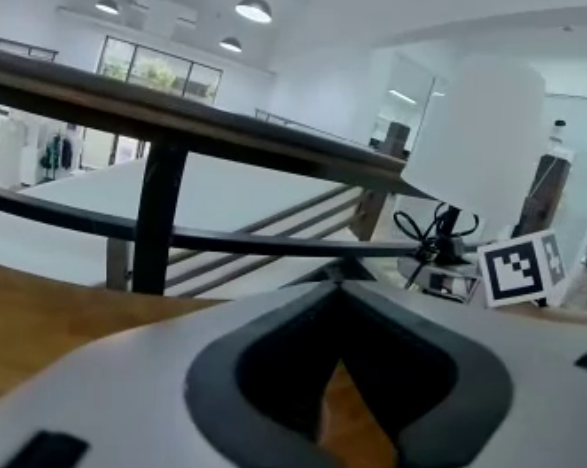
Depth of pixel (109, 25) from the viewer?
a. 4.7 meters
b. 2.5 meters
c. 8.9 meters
a. 4.7 meters
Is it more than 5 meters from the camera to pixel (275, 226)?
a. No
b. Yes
a. No
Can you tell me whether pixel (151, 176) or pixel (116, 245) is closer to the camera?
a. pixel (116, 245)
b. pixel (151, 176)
b. pixel (151, 176)
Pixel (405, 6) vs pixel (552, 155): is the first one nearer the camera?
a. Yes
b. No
b. No
